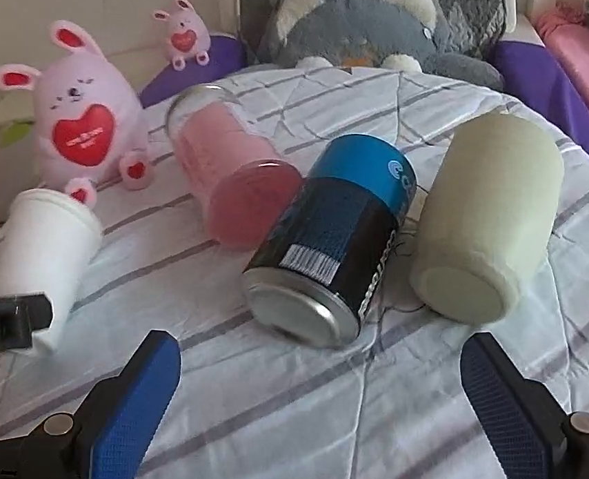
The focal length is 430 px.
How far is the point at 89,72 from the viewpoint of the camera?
12.34 inches

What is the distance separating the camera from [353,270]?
196 mm

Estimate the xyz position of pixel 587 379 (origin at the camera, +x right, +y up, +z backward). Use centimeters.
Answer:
(15.2, -7.5, -17.6)

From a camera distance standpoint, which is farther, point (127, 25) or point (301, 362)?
point (127, 25)

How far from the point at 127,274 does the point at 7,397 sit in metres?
0.124

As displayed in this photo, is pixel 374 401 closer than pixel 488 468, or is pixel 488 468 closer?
pixel 488 468

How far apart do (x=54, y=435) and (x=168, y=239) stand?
234 mm

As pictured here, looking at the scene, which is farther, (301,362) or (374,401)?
(301,362)

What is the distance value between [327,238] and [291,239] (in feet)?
0.056

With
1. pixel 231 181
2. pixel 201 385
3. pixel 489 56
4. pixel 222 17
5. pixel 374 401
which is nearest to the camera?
pixel 374 401

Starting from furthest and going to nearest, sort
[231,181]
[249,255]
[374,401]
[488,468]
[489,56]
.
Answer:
[489,56] > [249,255] > [231,181] > [374,401] > [488,468]

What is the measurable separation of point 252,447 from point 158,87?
82.9 centimetres

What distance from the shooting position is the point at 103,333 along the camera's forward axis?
24.6 centimetres

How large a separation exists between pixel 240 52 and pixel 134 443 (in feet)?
3.383

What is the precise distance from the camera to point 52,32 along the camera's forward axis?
0.949 ft

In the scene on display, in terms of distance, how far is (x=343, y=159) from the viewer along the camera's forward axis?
235mm

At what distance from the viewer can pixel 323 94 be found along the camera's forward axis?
415 mm

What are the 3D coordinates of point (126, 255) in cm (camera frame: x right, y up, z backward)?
(-12.2, -1.2, -29.3)

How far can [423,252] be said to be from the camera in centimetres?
20.2

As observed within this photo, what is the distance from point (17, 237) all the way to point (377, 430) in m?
0.239

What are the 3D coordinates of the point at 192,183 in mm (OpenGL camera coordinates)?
(-68, 36, -276)

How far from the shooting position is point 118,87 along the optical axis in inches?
13.23

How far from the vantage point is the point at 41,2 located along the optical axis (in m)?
1.283
